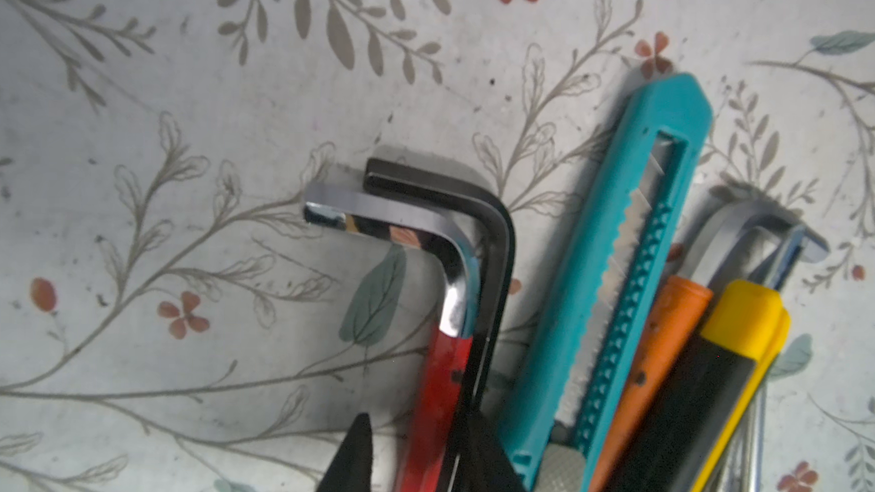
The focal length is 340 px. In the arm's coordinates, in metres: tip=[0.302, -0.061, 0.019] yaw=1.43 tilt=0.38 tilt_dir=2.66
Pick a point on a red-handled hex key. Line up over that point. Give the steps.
Red-handled hex key: at (436, 408)
Where the gripper would land: (414, 432)
Error right in the picture: about 0.006 m
Error up in the picture: about 0.007 m
Picture right, in the arm's axes = (cos(yaw), sin(yaw)) = (cos(1.43), sin(1.43)) = (0.140, 0.990)
Picture up, in the arm's axes = (-sin(yaw), cos(yaw)) = (-0.990, 0.140)
Move = error right * picture right + error up * picture up = 0.006 * (0.140, 0.990) + 0.007 * (-0.990, 0.140) = (-0.006, 0.007) m
Target = tip + move = (0.302, -0.061) + (-0.006, 0.007) = (0.296, -0.054) m
Distance to move = sqrt((-0.006)^2 + 0.007^2) = 0.009 m
Already lined up (within 0.02 m)? 0.009 < 0.02, so yes
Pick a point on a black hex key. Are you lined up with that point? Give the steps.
Black hex key: at (501, 261)
Where the gripper would land: (414, 432)
Error right in the picture: about 0.024 m
Error up in the picture: about 0.045 m
Picture right, in the arm's axes = (cos(yaw), sin(yaw)) = (cos(1.43), sin(1.43)) = (0.140, 0.990)
Picture up, in the arm's axes = (-sin(yaw), cos(yaw)) = (-0.990, 0.140)
Move = error right * picture right + error up * picture up = 0.024 * (0.140, 0.990) + 0.045 * (-0.990, 0.140) = (-0.041, 0.030) m
Target = tip + move = (0.302, -0.061) + (-0.041, 0.030) = (0.261, -0.031) m
Distance to move = sqrt((-0.041)^2 + 0.030^2) = 0.051 m
Lined up (within 0.02 m)? 0.051 >= 0.02, so no
